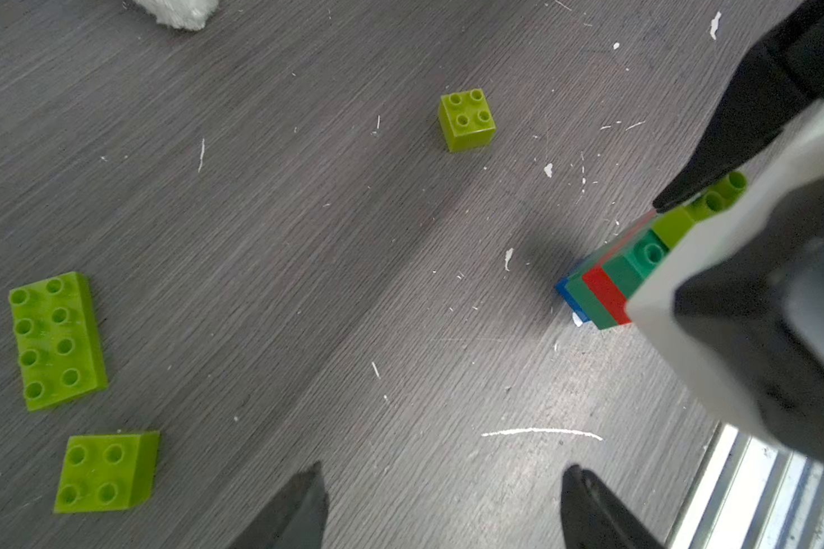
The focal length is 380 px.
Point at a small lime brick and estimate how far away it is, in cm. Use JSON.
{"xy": [465, 119], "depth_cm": 25.4}
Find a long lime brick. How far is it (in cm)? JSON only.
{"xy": [57, 342], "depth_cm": 19.5}
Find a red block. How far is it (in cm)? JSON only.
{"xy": [610, 283], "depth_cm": 18.3}
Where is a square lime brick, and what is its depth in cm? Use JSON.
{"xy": [106, 473], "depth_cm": 18.0}
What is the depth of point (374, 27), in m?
0.29
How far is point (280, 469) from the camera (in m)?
0.21
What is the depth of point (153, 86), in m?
0.25
